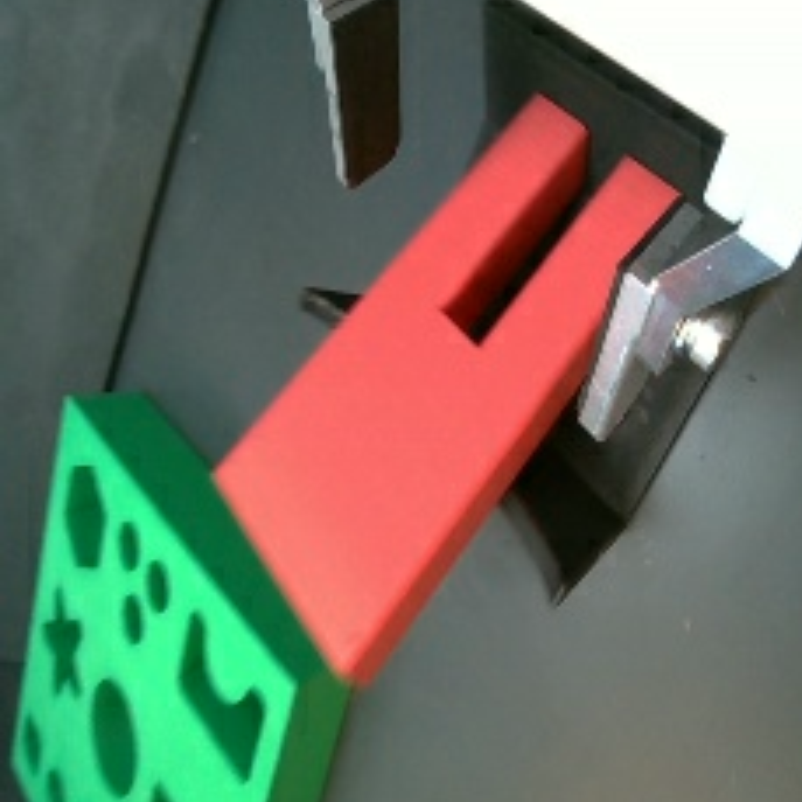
- width across the block at (383, 457): 6.6 cm
- camera range to the block at (383, 457): 15.9 cm
